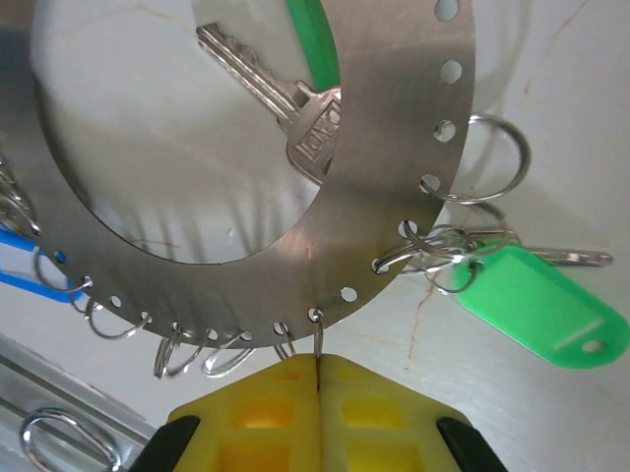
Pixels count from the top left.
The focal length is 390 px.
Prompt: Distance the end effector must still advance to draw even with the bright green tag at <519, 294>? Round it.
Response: 1 cm.

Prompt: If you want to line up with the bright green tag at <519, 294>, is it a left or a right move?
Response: Right.

